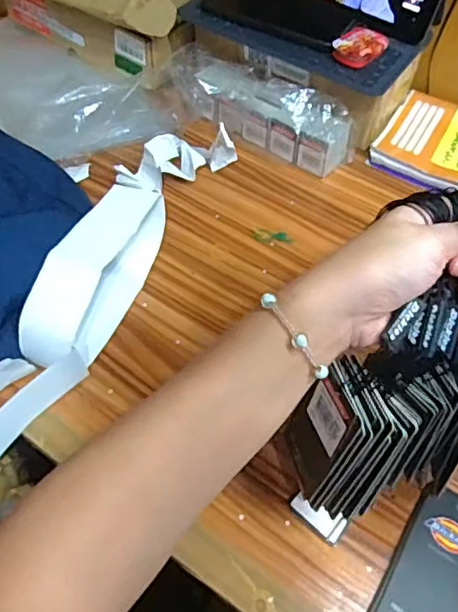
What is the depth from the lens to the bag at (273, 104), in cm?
66.4
